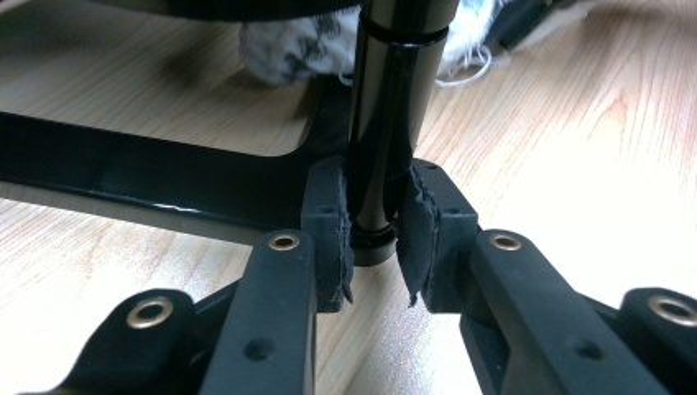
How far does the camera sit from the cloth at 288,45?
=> 0.139 metres.
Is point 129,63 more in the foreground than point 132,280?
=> No.
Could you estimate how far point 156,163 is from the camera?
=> 0.120 metres.
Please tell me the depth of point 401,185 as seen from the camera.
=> 0.091 metres.
